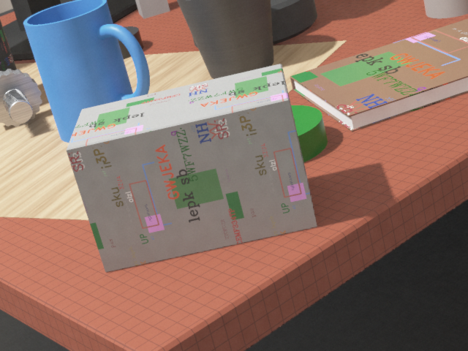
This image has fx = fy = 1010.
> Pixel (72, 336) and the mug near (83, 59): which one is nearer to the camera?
Pixel (72, 336).
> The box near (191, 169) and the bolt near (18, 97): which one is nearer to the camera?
The box.
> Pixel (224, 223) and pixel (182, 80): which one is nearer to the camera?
Pixel (224, 223).
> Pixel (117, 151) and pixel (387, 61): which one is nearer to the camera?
Pixel (117, 151).
